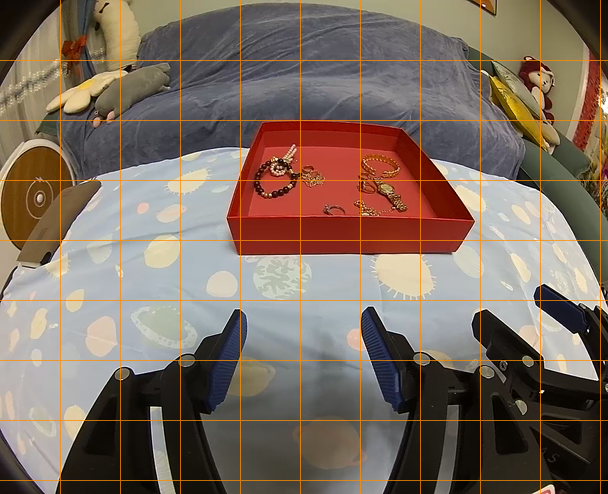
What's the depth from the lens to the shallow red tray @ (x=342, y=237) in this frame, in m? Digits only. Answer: 0.211
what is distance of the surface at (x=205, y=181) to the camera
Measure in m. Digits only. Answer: 0.304
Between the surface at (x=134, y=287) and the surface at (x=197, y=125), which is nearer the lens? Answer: surface at (x=134, y=287)
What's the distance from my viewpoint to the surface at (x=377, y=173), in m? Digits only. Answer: 0.327
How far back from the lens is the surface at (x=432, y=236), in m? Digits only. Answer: 0.211
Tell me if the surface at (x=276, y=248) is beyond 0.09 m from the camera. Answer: yes
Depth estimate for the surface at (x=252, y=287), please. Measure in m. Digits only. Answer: 0.204
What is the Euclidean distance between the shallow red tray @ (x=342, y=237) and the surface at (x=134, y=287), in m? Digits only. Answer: 0.214
